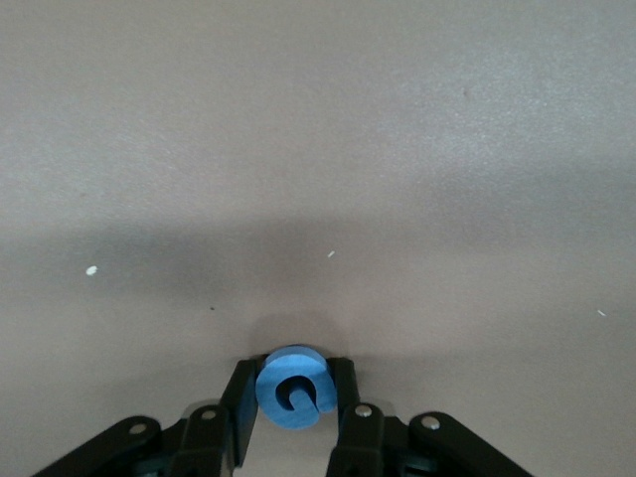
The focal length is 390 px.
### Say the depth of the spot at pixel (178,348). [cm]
Approximately 16.3 cm.

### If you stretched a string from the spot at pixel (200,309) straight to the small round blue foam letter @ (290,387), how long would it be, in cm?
Approximately 4.9 cm.

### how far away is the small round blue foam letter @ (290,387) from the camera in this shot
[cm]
Approximately 15.1 cm.

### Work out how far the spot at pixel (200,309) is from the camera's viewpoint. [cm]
Approximately 16.0 cm.

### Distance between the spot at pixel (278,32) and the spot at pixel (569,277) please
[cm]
Approximately 14.6 cm.

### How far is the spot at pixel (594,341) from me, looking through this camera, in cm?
Approximately 15.1 cm.

